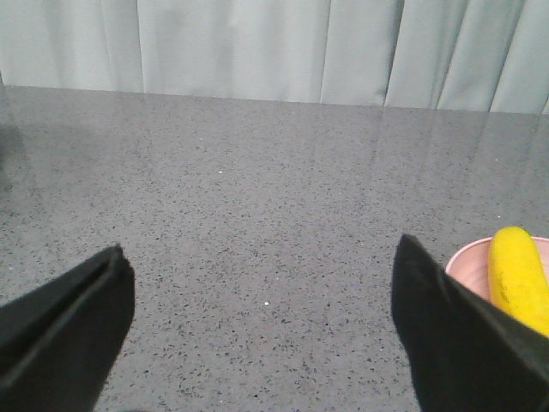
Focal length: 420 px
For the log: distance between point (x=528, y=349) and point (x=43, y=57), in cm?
Just about 84.3 cm.
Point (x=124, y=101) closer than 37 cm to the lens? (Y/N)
N.
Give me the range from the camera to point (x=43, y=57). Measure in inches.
It's roughly 29.1 in from the lens.
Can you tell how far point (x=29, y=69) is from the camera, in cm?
74.9 cm.
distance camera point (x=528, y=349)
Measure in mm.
67 mm from the camera.
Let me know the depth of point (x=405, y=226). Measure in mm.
Approximately 435 mm.
